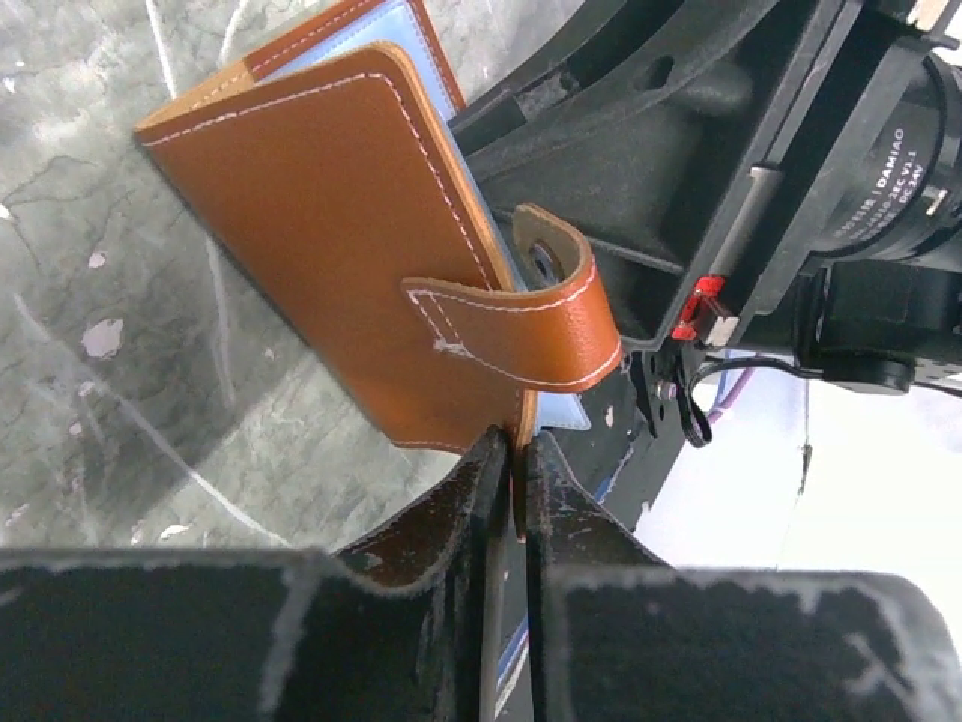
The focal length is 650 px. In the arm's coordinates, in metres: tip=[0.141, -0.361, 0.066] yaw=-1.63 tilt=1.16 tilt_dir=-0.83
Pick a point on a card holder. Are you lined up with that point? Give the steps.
Card holder: at (305, 154)
Where the gripper would land if it went straight down: (417, 421)
Gap right in the picture: about -0.044 m
Gap up in the picture: about 0.060 m
Picture right, in the arm's axes = (cos(yaw), sin(yaw)) = (cos(-1.63), sin(-1.63)) = (-0.059, -0.998)
Picture up, in the arm's axes = (-sin(yaw), cos(yaw)) = (0.998, -0.059)
Move = gap right * picture right + gap up * picture up = -0.044 * (-0.059, -0.998) + 0.060 * (0.998, -0.059) = (0.062, 0.040) m
Target = tip + move = (0.141, -0.361) + (0.062, 0.040) = (0.203, -0.321) m
Length of the move = sqrt(0.062^2 + 0.040^2) = 0.074 m
Lined up (within 0.02 m)? 0.074 >= 0.02, so no
